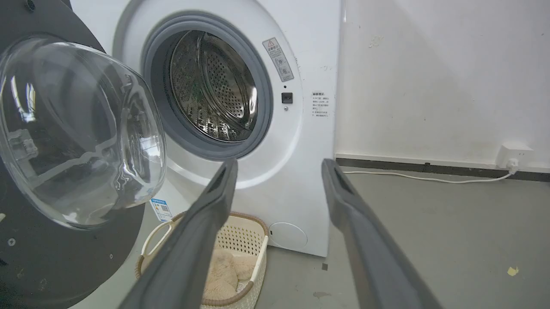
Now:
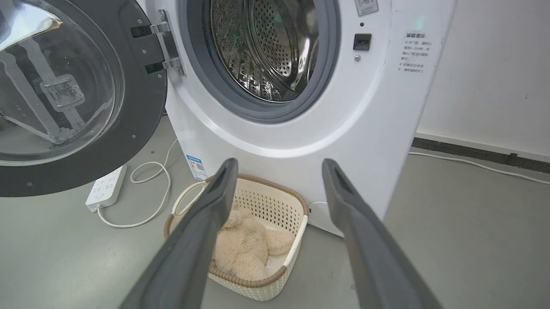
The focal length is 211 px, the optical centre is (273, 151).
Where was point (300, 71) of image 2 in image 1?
[251, 112]
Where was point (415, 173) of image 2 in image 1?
[357, 188]
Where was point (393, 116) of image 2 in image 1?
[317, 147]
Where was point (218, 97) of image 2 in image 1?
[180, 142]
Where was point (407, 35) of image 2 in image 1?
[313, 93]
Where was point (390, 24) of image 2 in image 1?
[302, 87]
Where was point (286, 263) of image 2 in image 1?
[252, 279]
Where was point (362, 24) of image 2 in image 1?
[285, 86]
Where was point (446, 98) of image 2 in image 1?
[369, 126]
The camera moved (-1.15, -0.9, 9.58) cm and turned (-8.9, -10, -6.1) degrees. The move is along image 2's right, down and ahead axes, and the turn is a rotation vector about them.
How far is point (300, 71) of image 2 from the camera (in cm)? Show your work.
Same point in image 1: (251, 112)
Lens distortion: small
With the camera's turn undone = (251, 112) rotated by (8.9, 10, 6.1) degrees = (294, 77)
Parallax in x = 294 - 300 = -6 px, too small to triangulate
Estimated depth: about 73.4 cm
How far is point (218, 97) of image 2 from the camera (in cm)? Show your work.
Same point in image 1: (180, 142)
Lens distortion: small
With the camera's turn undone = (180, 142) rotated by (8.9, 10, 6.1) degrees = (223, 103)
Parallax in y = 103 - 97 = 6 px, too small to triangulate
Estimated depth: about 50.1 cm
